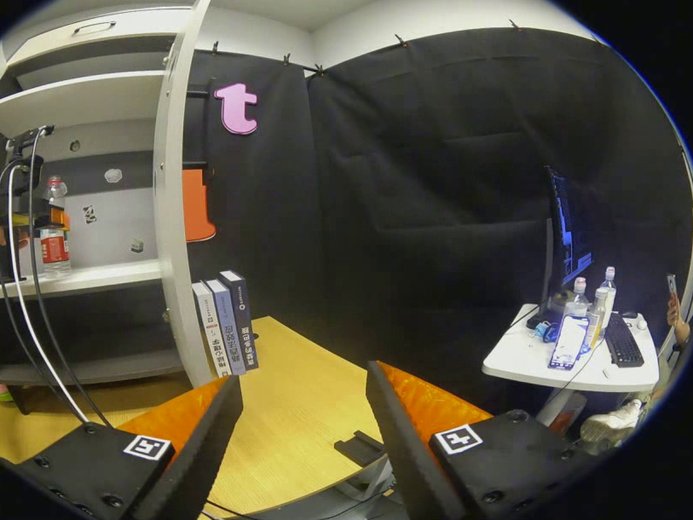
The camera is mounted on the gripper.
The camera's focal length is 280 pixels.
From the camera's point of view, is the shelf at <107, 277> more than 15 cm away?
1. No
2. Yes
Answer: 2
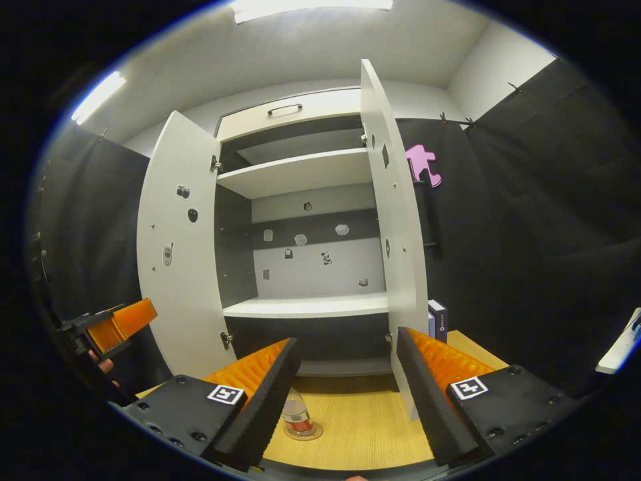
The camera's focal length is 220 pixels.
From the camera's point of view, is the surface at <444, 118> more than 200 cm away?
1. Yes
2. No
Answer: 2
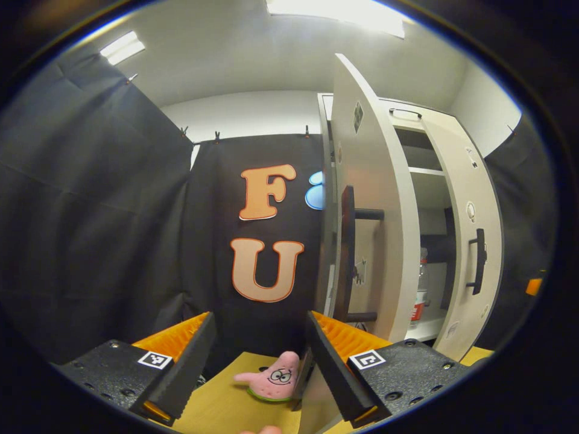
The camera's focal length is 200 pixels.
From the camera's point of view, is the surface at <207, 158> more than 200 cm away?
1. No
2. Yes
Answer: 1
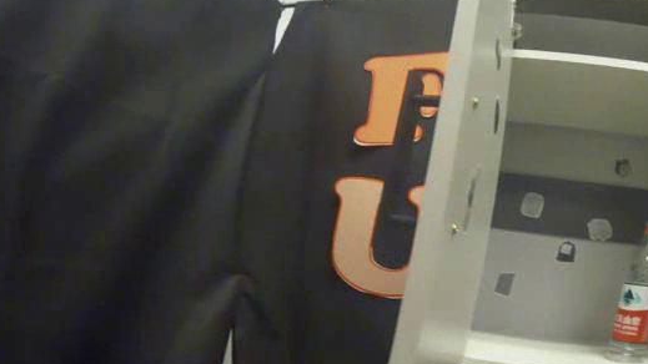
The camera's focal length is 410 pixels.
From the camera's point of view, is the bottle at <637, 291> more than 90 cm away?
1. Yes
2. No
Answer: 2
